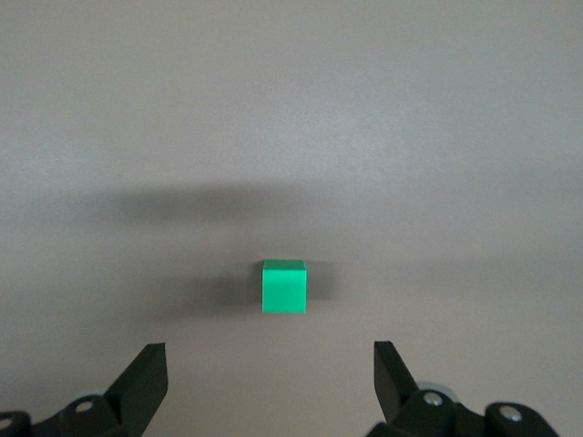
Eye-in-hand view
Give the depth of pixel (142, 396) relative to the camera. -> Roughly 4.9 in from the viewpoint.
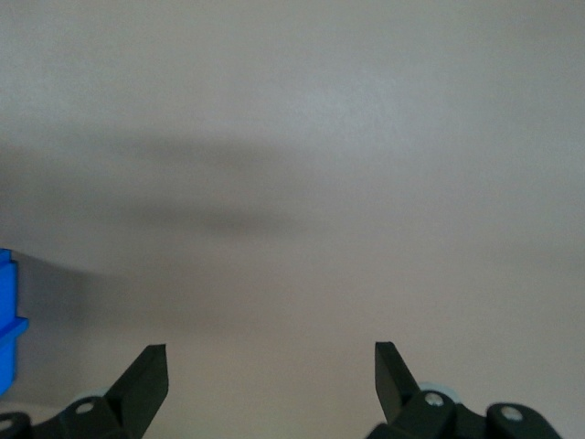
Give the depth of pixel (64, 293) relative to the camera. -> Roughly 22.3 in from the viewpoint.
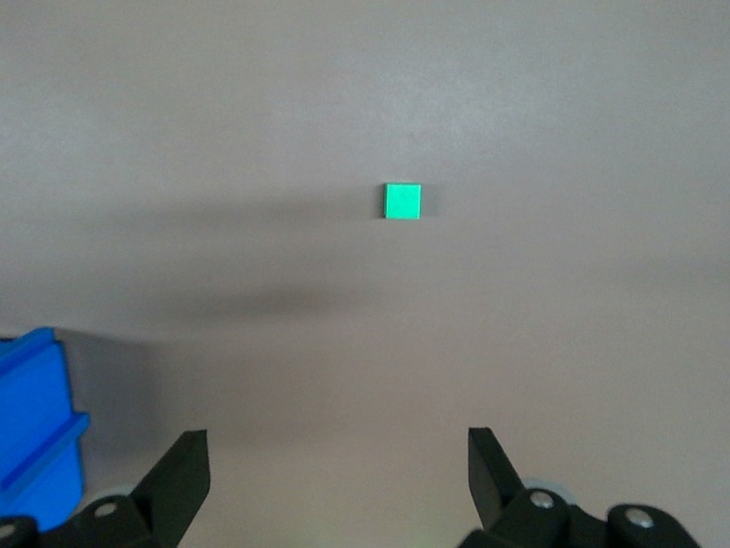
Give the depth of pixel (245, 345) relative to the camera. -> Roughly 21.1 in from the viewpoint.
